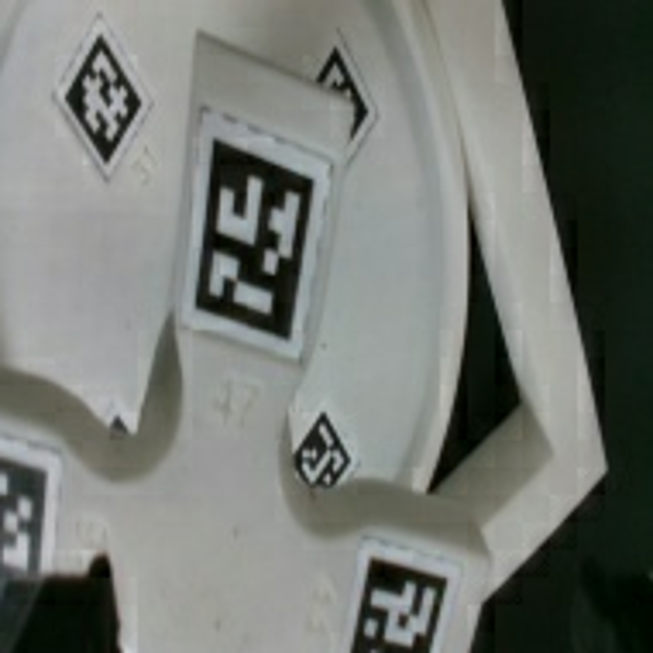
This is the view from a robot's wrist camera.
<question>distance from camera to the spot at pixel [317, 448]? In centimetres, please. No need to be exact.</question>
<answer>roughly 25 cm</answer>
<question>How far away does the spot at pixel [558, 448] sit from the point where this was shot? In centimetres, please. No need to be exact.</question>
<answer>roughly 24 cm</answer>
<question>How far does the spot at pixel [585, 541] lie from the point of view of this shot? In centimetres, please. No need to be exact.</question>
<answer>roughly 28 cm</answer>
<question>Assess if the spot at pixel [328, 630] is at a larger distance from the camera than the spot at pixel [568, 32].</question>
<answer>nope</answer>
<question>Which sits further from the lens, the spot at pixel [362, 135] or the spot at pixel [36, 393]?</question>
<answer>the spot at pixel [362, 135]</answer>
<question>Compute the norm of the vector from the spot at pixel [317, 448] to the spot at pixel [558, 448]. In centimetres, please. No need to be exact.</question>
<answer>roughly 10 cm</answer>
